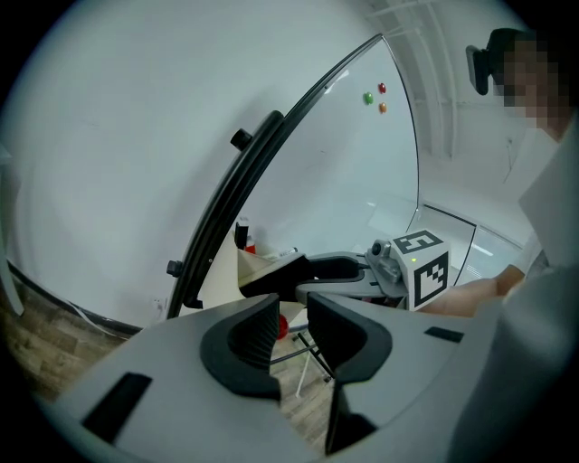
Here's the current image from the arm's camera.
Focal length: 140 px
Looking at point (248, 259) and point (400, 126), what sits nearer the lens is point (248, 259).
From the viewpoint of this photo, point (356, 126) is 233 mm away.
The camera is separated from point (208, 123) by 124 mm.
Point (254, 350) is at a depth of 65 mm.
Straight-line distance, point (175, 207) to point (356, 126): 357 mm.
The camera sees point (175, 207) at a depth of 143 mm.
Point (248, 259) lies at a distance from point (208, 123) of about 171 mm.
